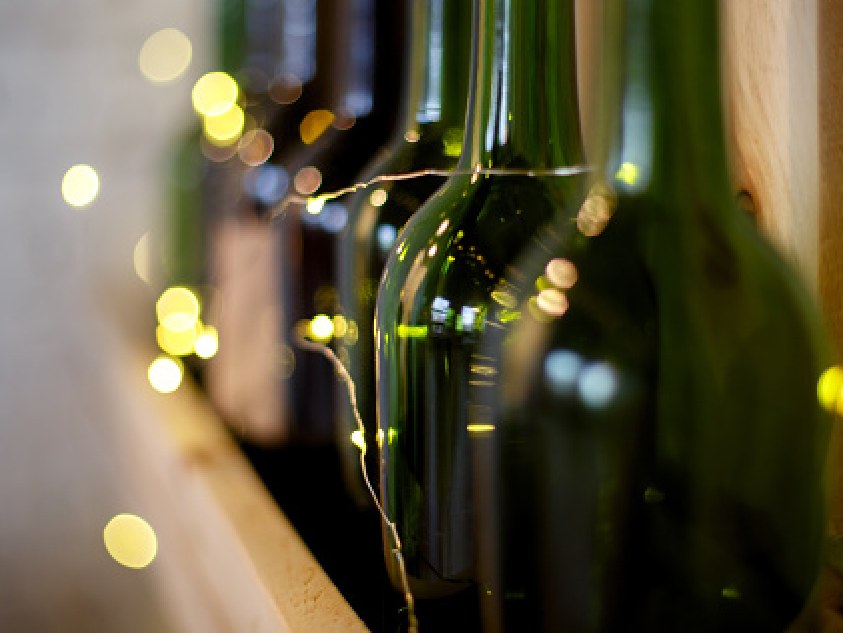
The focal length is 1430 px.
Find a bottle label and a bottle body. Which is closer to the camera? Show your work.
Bottle label: at (249, 333), depth ≈ 59.2 cm
Bottle body: at (445, 359), depth ≈ 33.8 cm
Comparison: 33.8 < 59.2
Closer: bottle body
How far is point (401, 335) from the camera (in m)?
0.351
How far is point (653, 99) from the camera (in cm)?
29.6
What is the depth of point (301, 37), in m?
0.615
